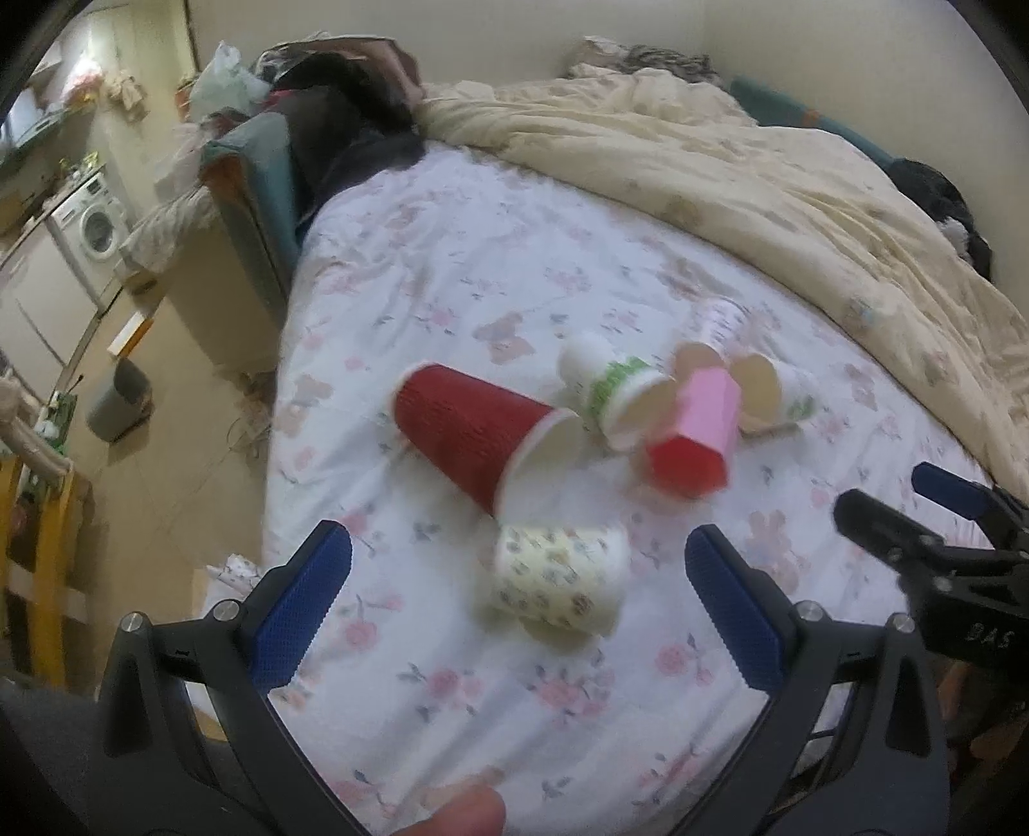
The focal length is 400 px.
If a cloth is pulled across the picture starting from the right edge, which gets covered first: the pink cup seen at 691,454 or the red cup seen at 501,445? the pink cup
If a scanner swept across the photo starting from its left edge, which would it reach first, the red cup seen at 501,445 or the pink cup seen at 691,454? the red cup
